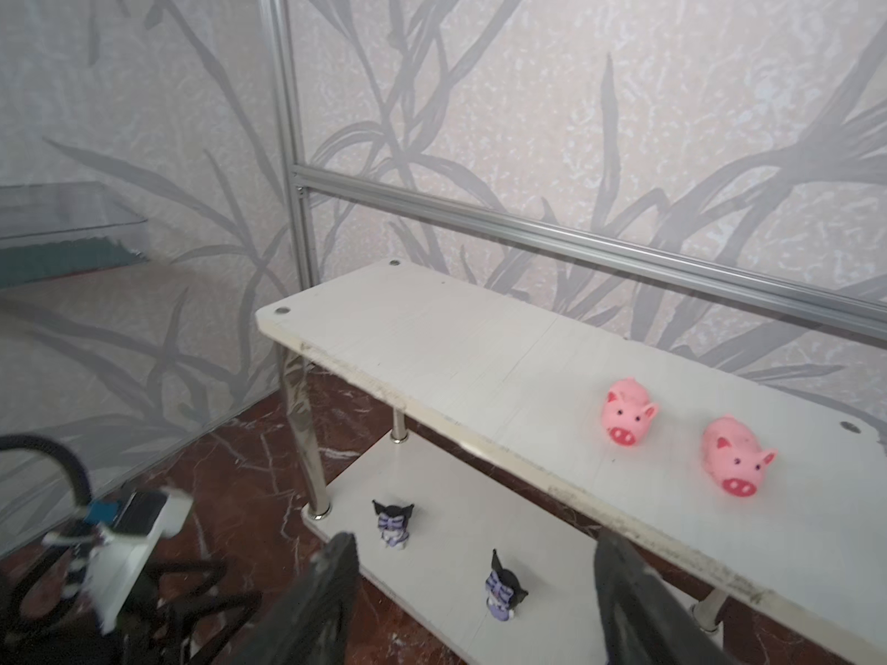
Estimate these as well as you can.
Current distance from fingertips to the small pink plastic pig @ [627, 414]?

The fingertips are 18.5 cm from the small pink plastic pig @ [627, 414].

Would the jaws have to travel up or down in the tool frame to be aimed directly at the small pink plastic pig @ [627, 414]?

In gripper coordinates, pointing straight at the small pink plastic pig @ [627, 414] requires the gripper to move down.

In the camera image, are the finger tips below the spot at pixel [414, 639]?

No.

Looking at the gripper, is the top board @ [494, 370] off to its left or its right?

From what I can see, right.

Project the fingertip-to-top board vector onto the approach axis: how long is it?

20.5 cm ahead.

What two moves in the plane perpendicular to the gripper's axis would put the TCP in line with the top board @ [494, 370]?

The sideways and vertical offset from the gripper's axis to the top board @ [494, 370] is 2.3 cm to the right and 7.8 cm down.

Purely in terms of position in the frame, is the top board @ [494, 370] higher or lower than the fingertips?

In the frame, the top board @ [494, 370] appears higher than the fingertips.

